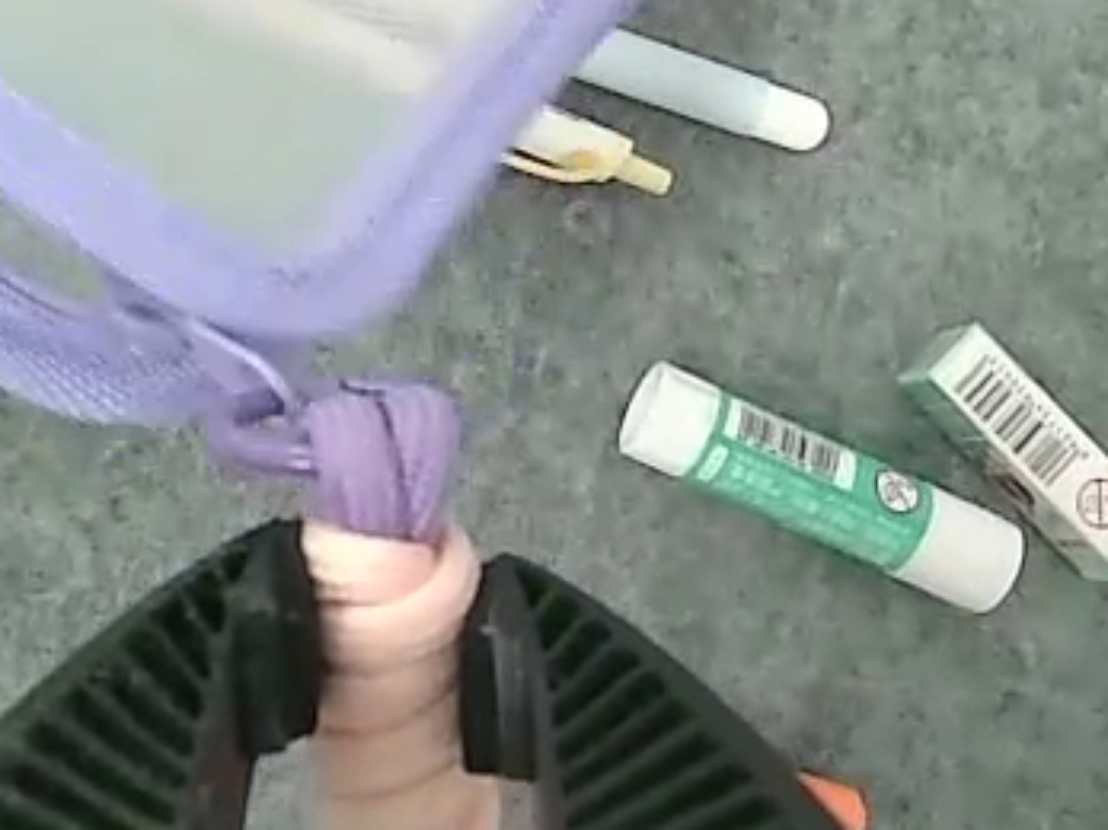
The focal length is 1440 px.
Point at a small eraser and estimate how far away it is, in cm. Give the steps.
Position in the image: (969, 384)
Endpoints: (1003, 489), (1074, 421)
Apparent span = √((1074 − 1003)² + (489 − 421)²) = 98 px
Physical span ≈ 2.0 cm
Distance from the camera = focal length × physical span / apparent span = 1440 × 2.0 / 98 = 29.4 cm
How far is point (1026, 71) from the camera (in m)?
0.312
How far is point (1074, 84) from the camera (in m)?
0.313
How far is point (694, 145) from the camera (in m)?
0.300
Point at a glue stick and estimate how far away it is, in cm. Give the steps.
Position in the image: (688, 429)
Endpoints: (630, 401), (1012, 578)
Apparent span = √((1012 − 630)² + (578 − 401)²) = 421 px
Physical span ≈ 8.3 cm
Distance from the camera = focal length × physical span / apparent span = 1440 × 8.3 / 421 = 28.4 cm
